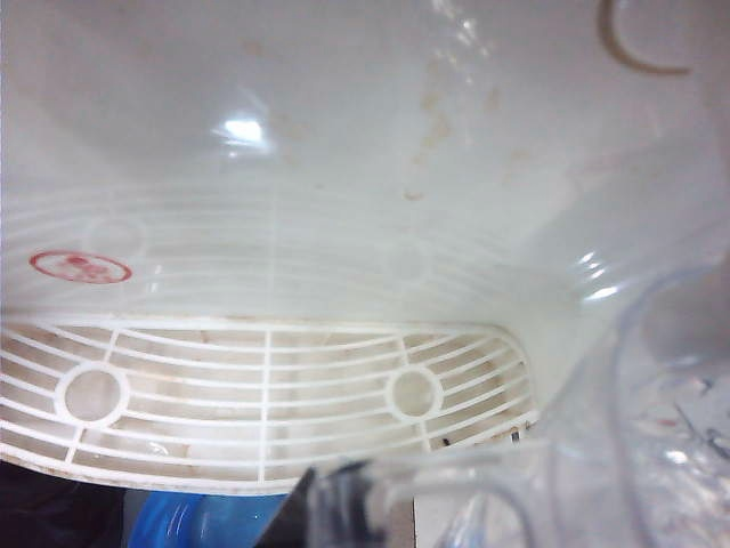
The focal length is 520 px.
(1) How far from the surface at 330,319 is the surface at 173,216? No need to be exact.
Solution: 98 millimeters
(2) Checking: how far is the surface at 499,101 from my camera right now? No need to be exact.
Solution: 85 millimeters.
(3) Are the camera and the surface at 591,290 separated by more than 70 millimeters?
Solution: yes
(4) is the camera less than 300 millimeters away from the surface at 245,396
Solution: yes
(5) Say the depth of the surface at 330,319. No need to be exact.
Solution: 210 millimeters from the camera.
